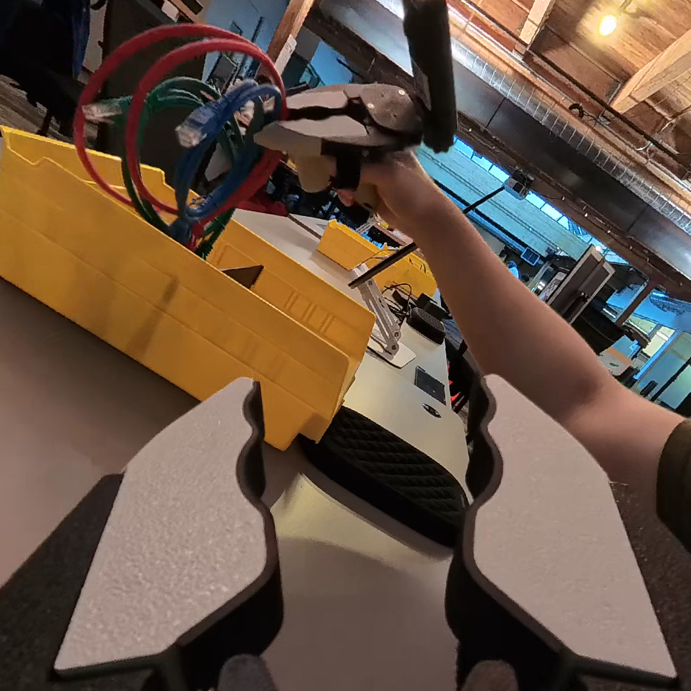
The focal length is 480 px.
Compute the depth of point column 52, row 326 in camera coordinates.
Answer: I'd estimate 37.0 cm.
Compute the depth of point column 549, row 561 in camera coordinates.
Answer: I'd estimate 6.9 cm.
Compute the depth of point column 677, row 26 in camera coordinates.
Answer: I'd estimate 416.2 cm.
